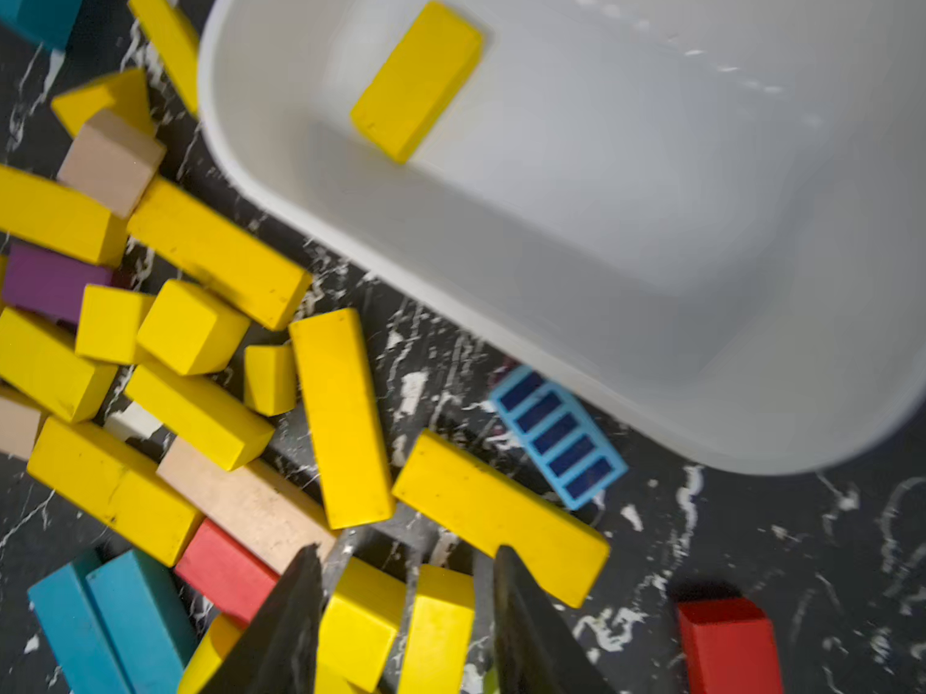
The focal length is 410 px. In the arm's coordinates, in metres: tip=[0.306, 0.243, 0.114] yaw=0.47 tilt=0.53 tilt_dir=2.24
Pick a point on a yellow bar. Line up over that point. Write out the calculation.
Yellow bar: at (447, 486)
Going straight down, the gripper lands at: (432, 470)
Offset right in the picture ~ 0.006 m
Offset up in the picture ~ -0.006 m
Picture right, in the arm's axes = (cos(yaw), sin(yaw)) = (cos(0.47), sin(0.47)) = (0.892, 0.453)
Picture up, in the arm's axes = (-sin(yaw), cos(yaw)) = (-0.453, 0.892)
Move = offset right * picture right + offset up * picture up = 0.006 * (0.892, 0.453) + (-0.006) * (-0.453, 0.892) = (0.008, -0.003) m
New position = tip + move = (0.306, 0.243) + (0.008, -0.003) = (0.314, 0.240) m
Distance to move = sqrt(0.008**2 + (-0.003)**2) = 0.009 m
Lined up before moving (within 0.02 m)? 0.009 < 0.02, so yes
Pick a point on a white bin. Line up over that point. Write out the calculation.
White bin: at (699, 197)
Going straight down, the gripper lands at: (432, 470)
Offset right in the picture ~ 0.116 m
Offset up in the picture ~ 0.113 m
Picture right, in the arm's axes = (cos(yaw), sin(yaw)) = (cos(0.47), sin(0.47)) = (0.892, 0.453)
Picture up, in the arm's axes = (-sin(yaw), cos(yaw)) = (-0.453, 0.892)
Move = offset right * picture right + offset up * picture up = 0.116 * (0.892, 0.453) + 0.113 * (-0.453, 0.892) = (0.052, 0.153) m
New position = tip + move = (0.306, 0.243) + (0.052, 0.153) = (0.358, 0.396) m
Distance to move = sqrt(0.052**2 + 0.153**2) = 0.162 m
Lined up before moving (within 0.02 m)? 0.162 >= 0.02, so no
